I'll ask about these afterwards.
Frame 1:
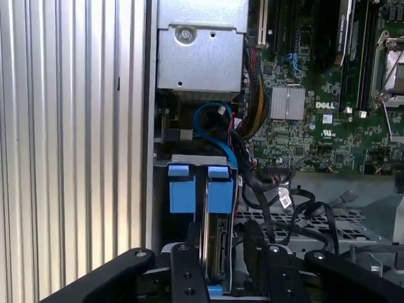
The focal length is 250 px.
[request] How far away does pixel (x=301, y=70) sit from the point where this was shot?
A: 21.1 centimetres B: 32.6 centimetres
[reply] B
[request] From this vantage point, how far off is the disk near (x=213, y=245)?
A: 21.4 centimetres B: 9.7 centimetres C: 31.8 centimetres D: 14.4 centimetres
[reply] A
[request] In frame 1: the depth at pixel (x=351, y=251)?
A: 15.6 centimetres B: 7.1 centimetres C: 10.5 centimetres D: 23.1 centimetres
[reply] D
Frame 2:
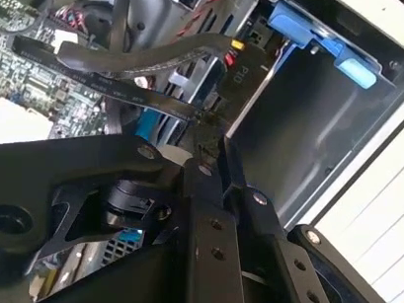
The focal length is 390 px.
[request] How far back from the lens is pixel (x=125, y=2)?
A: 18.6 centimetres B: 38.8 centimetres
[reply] A
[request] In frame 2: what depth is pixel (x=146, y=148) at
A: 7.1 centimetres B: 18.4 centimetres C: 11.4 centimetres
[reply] C
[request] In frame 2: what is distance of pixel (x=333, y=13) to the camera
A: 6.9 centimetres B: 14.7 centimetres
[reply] B
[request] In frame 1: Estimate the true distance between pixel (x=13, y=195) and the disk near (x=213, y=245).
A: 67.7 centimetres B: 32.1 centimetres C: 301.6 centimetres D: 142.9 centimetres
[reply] B
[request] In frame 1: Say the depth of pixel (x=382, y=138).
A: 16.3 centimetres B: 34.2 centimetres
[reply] B
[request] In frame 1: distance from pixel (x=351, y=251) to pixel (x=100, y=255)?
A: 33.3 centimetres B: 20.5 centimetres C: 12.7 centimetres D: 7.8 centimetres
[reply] A
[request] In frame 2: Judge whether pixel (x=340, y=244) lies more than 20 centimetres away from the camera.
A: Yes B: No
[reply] A
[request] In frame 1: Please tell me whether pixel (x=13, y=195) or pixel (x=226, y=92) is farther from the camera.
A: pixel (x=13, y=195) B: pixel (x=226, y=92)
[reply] A
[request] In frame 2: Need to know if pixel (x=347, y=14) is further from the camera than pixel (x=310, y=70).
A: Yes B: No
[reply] B
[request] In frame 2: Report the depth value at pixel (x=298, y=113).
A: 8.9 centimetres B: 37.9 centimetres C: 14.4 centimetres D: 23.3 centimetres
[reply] D
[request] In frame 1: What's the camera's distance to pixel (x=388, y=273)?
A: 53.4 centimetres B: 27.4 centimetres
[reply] B
